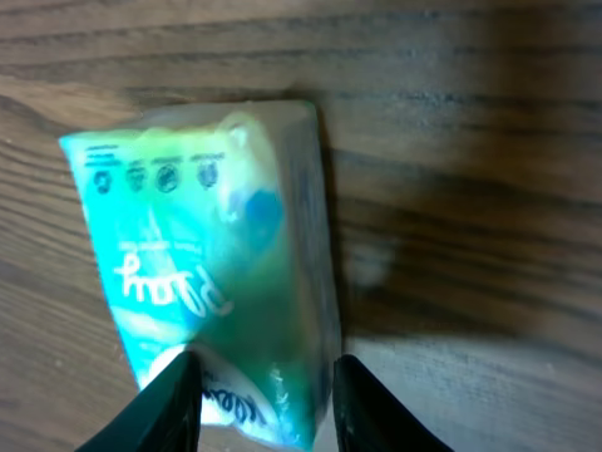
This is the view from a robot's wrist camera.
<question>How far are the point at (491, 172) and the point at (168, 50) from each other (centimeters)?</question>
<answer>Roughly 7.5 centimeters in a straight line.</answer>
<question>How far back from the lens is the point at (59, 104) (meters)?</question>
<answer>It's about 0.111 meters away.</answer>
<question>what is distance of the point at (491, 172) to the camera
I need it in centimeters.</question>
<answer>About 8.0 centimeters.</answer>
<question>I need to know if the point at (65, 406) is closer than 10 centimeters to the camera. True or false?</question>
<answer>false</answer>
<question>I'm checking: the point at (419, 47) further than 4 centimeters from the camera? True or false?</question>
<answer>true</answer>
